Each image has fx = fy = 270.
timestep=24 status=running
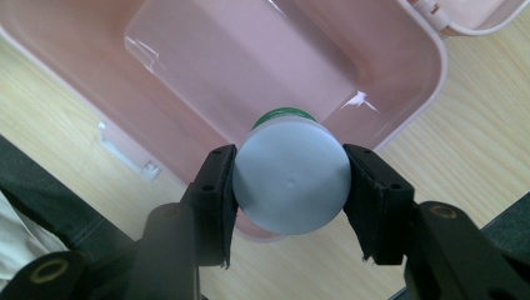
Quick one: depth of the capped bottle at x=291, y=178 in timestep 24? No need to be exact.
Roughly 3 inches
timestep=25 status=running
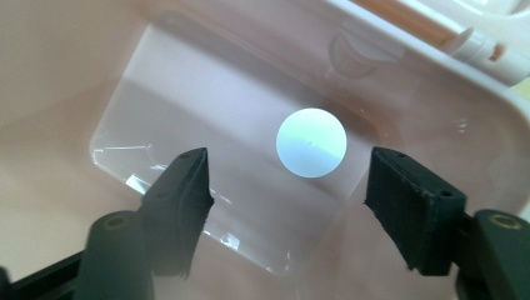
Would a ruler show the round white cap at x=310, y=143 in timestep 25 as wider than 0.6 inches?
Yes
